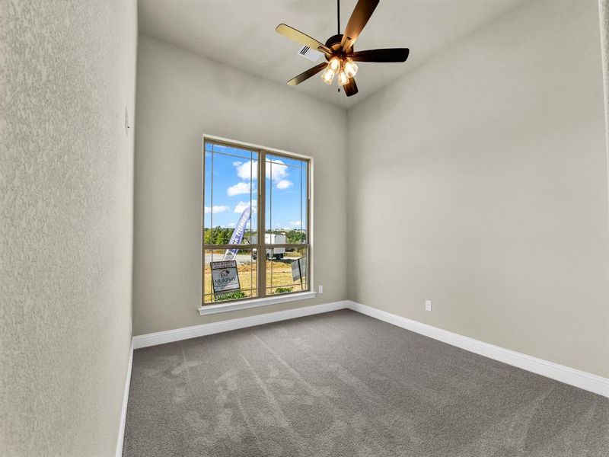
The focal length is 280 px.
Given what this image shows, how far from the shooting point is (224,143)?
3.44 meters

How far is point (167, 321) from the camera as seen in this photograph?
2.94m

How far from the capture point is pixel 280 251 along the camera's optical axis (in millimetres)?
3881

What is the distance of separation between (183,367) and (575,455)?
2.65 m

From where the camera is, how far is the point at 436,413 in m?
1.83

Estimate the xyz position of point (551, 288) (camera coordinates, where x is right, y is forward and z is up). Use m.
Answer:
(2.06, 2.35, -0.50)

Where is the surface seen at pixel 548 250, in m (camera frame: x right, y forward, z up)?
(2.05, 2.37, -0.19)

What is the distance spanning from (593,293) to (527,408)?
3.39 ft

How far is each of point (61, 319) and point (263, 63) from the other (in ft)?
11.8

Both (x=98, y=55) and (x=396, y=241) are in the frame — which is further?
(x=396, y=241)

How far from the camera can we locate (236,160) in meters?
3.55

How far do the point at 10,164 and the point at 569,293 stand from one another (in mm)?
3173

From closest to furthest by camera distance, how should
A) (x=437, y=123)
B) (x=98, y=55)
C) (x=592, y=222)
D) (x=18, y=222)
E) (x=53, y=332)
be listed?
1. (x=18, y=222)
2. (x=53, y=332)
3. (x=98, y=55)
4. (x=592, y=222)
5. (x=437, y=123)

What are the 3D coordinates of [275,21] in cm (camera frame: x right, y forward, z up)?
(-28, 278, 203)

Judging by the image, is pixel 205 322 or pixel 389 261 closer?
pixel 205 322

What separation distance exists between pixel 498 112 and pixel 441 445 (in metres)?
2.79

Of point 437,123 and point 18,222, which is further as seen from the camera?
point 437,123

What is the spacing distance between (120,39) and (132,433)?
2072 mm

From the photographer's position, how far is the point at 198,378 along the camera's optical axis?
7.33 ft

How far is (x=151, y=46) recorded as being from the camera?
294 centimetres

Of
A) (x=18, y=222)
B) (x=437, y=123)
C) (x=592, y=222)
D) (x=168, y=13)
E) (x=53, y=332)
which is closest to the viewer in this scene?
(x=18, y=222)

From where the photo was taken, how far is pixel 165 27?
111 inches

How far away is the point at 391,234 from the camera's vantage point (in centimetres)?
374
